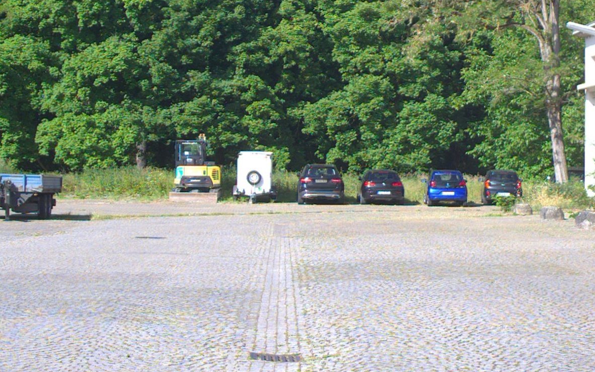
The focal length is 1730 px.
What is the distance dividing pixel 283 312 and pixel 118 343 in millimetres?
4335

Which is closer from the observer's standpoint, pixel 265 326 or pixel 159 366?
pixel 159 366

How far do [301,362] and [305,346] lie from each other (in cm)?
98

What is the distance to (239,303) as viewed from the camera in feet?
66.1

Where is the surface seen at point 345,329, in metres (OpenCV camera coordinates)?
(0.47, 1.41, 17.17)

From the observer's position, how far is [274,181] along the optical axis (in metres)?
70.9

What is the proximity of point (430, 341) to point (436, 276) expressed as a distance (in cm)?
872

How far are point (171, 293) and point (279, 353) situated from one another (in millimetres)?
6156

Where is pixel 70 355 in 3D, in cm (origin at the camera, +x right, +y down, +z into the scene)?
(-190, 141, 1444)

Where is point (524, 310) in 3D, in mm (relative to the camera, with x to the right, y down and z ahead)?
(2424, 1315, 18432)

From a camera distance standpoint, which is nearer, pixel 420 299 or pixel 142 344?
pixel 142 344

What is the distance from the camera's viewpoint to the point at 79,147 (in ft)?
262

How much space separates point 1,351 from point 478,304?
21.7ft

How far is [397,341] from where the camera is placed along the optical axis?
1588 cm

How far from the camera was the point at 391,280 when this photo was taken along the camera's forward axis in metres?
23.6

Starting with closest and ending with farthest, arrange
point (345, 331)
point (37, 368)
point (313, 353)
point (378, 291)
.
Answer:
point (37, 368) < point (313, 353) < point (345, 331) < point (378, 291)

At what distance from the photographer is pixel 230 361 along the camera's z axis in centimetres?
1453

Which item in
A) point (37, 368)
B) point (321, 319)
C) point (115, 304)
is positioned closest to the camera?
point (37, 368)

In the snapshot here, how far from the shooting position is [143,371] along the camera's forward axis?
13537mm

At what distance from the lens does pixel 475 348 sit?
48.9 ft

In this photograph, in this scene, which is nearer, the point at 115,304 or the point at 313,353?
the point at 313,353

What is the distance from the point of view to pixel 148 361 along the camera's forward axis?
1422cm

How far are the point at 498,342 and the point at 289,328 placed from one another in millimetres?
2896
